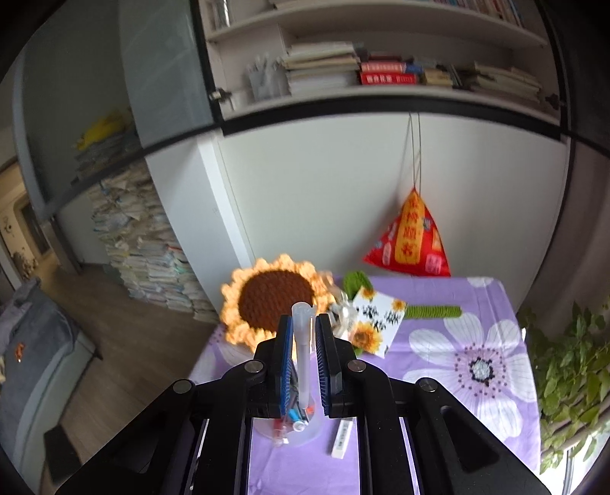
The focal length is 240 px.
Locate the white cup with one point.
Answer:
(305, 432)

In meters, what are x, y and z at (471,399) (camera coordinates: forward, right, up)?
(0.229, 0.243, -0.201)

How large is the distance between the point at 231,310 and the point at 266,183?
37.7cm

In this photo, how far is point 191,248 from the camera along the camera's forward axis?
2.497ft

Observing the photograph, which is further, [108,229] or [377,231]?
[108,229]

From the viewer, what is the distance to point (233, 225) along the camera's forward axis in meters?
0.703

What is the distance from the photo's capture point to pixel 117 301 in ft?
4.563

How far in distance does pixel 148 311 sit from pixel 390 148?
1562 mm

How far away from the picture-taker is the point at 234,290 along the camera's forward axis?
0.423m

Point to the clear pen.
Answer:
(302, 354)

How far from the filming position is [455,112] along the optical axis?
0.388m

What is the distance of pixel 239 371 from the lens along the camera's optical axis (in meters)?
0.074

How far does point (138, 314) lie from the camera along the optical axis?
49.25 inches

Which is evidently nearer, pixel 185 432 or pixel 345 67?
pixel 185 432

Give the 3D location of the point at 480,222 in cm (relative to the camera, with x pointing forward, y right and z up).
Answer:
(52.2, 50.5, 10.8)

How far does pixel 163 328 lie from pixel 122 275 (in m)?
0.527

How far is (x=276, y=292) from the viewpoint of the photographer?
1.219ft

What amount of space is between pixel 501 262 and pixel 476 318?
0.429 m

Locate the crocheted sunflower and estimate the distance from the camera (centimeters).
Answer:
(275, 301), 36.4 centimeters

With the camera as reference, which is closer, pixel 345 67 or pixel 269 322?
pixel 269 322
